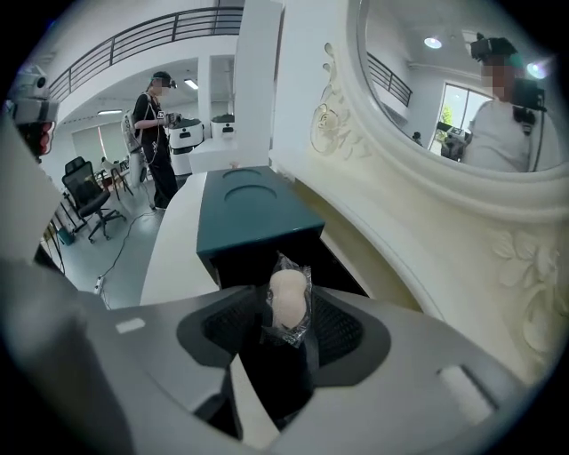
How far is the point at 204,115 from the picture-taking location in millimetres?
1777

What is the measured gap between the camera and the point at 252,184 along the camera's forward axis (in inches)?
9.38

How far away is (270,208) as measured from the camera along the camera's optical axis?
7.30 inches

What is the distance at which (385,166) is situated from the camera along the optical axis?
0.190 m

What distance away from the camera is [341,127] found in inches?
10.07

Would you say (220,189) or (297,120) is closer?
(220,189)

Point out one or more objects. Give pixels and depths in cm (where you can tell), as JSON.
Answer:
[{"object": "railing", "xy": [152, 36]}, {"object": "dark teal box", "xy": [253, 209], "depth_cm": 18.1}, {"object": "office chair", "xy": [84, 191]}, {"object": "person", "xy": [161, 134]}]

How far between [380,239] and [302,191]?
167 millimetres

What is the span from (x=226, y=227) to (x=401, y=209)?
0.839 feet

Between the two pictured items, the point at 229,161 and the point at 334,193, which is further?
the point at 229,161

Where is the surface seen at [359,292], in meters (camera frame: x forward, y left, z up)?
(0.126, -0.082, -0.074)

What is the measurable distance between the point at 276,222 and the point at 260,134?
38.14 inches

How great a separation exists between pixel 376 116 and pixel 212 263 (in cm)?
34.6

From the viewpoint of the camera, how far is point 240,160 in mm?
932

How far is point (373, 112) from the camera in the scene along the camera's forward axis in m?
0.178

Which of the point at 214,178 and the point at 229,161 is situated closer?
the point at 214,178

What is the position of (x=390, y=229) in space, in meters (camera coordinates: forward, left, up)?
(0.141, -0.132, -0.006)

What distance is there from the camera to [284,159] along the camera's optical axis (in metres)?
0.330
